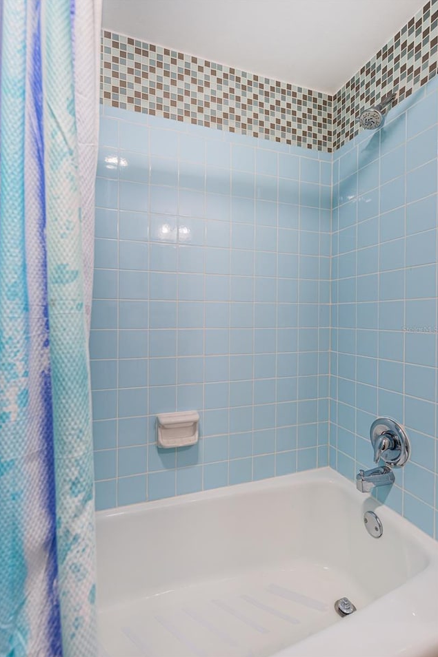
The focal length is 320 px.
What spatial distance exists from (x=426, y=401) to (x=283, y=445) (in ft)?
2.18

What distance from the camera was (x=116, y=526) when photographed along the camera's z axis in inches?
48.6

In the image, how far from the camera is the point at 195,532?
1.33 metres

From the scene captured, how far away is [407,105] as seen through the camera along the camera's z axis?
1.16 metres

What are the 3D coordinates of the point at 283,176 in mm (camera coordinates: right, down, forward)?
(298, -706, 1489)

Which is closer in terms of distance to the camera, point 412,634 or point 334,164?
point 412,634

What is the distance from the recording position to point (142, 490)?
1.30 metres

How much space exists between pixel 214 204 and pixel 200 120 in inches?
13.8

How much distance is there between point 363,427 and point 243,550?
29.3 inches

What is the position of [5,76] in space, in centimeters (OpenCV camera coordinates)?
(-35, -41, 52)

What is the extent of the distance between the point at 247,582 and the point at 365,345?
1.12 metres

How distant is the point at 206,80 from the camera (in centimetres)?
136

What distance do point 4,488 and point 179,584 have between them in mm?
1144

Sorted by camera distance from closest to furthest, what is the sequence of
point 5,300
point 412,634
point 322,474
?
1. point 5,300
2. point 412,634
3. point 322,474

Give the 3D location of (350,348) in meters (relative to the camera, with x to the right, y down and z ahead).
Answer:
(0.60, 0.09, 1.46)

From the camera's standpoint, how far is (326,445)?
1602 millimetres

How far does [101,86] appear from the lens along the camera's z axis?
4.04 feet

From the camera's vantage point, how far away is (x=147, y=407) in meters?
1.29

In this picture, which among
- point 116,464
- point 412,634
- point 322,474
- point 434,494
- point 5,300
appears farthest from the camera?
point 322,474

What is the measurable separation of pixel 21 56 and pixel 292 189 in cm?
120

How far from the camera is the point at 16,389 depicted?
50cm

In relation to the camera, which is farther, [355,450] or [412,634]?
[355,450]

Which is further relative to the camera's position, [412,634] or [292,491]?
[292,491]
